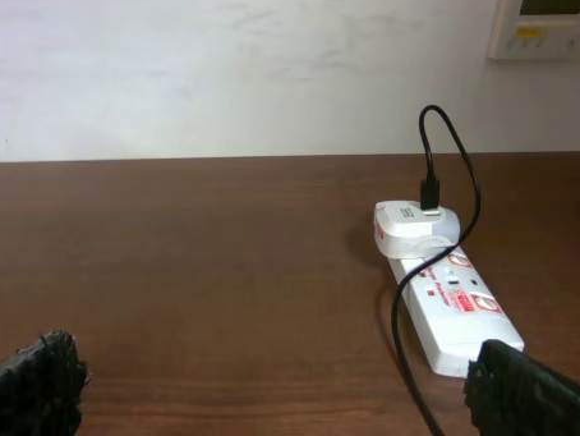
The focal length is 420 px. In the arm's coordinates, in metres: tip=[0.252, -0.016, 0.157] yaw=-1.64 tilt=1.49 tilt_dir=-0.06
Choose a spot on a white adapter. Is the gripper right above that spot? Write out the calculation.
White adapter: pixel (414, 225)
Where the gripper would land: below the picture
Error right in the picture ≈ 0.110 m
Error up in the picture ≈ 0.234 m
Picture right, in the arm's axes = (cos(yaw), sin(yaw)) = (cos(-1.64), sin(-1.64)) = (-0.069, -0.998)
Picture up, in the arm's axes = (-sin(yaw), cos(yaw)) = (0.998, -0.069)
Move = error right × picture right + error up × picture up = 0.110 × (-0.069, -0.998) + 0.234 × (0.998, -0.069) = (0.226, -0.126) m
Target = tip + move = (0.252, -0.016) + (0.226, -0.126) = (0.478, -0.142) m
Length of the move = √(0.226² + (-0.126)²) = 0.259 m
Lined up (within 0.02 m)? 0.259 ≥ 0.02, so no
